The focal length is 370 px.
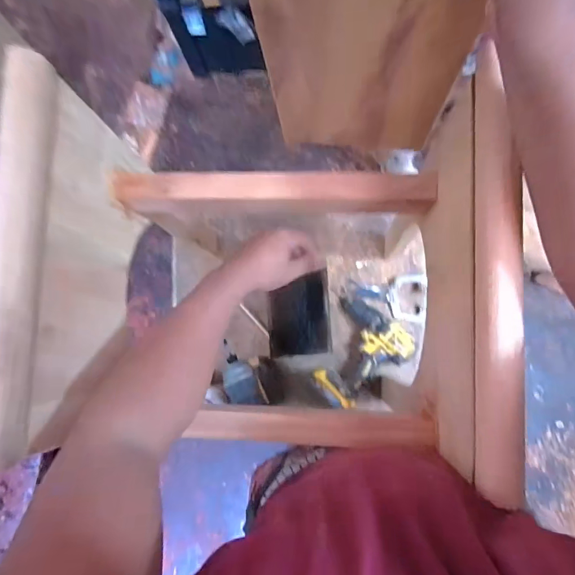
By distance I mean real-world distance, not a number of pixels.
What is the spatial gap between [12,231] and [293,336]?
1.798ft

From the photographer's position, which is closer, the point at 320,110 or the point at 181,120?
the point at 320,110

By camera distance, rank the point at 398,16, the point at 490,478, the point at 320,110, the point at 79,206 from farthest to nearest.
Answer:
the point at 320,110 → the point at 79,206 → the point at 398,16 → the point at 490,478

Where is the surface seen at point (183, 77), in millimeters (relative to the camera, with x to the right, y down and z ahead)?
(-394, -799, 1527)

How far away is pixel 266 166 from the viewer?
144.5 centimetres

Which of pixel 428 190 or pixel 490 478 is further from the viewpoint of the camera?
pixel 428 190

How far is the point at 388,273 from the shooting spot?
2.837ft

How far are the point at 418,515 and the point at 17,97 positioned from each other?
48.0 centimetres

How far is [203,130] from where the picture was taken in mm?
1600

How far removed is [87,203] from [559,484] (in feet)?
5.028

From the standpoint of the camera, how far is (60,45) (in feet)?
5.200

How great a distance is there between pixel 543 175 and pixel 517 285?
0.264 ft

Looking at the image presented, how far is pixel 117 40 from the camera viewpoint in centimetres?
168.5

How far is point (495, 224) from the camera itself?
30.0 cm

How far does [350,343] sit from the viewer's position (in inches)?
33.39

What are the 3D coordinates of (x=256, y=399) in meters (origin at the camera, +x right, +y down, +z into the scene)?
(-0.054, 0.204, 0.659)

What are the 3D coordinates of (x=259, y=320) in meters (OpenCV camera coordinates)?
(-0.064, 0.082, 0.876)

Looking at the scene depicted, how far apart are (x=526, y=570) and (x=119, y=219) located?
0.519 meters

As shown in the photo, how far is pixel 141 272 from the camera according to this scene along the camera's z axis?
1488 mm

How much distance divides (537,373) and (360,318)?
2.791ft

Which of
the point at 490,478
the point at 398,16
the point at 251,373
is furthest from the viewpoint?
the point at 251,373

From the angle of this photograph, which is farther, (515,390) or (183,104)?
(183,104)

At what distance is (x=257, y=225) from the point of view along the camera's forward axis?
91.7 centimetres
